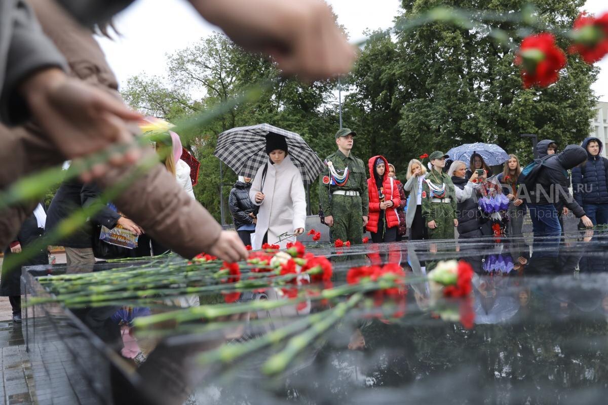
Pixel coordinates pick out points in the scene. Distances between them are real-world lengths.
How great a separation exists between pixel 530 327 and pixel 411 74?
30.3 metres

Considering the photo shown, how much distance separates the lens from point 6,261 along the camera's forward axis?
4.57 feet

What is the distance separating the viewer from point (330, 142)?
27500 millimetres

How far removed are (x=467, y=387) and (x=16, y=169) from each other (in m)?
1.18

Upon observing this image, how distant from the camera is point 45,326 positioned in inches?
95.4

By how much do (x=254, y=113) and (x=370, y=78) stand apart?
16376 millimetres

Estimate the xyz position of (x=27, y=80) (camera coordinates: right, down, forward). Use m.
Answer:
(-0.56, -0.25, 1.23)

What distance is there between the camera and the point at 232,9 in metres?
1.28

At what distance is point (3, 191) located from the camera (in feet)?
4.61

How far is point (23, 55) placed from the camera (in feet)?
4.01

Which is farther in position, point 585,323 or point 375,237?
point 375,237

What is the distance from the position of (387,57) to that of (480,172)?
72.0ft

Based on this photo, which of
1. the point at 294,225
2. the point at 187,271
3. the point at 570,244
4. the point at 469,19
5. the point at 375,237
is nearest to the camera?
the point at 469,19

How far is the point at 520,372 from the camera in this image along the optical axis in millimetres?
1495

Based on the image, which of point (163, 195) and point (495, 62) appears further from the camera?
point (495, 62)

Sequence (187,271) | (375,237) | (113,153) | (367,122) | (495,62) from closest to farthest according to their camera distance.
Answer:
(113,153) < (187,271) < (375,237) < (495,62) < (367,122)

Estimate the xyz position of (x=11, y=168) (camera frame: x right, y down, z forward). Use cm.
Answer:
(-70, -8, 146)

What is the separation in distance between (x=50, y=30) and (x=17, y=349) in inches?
181

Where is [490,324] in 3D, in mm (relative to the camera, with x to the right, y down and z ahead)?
(565, 370, 1839)

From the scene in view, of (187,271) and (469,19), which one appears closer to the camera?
(469,19)

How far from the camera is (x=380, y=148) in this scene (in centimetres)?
3303

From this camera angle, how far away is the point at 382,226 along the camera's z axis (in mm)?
9938

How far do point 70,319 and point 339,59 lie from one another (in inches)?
43.9
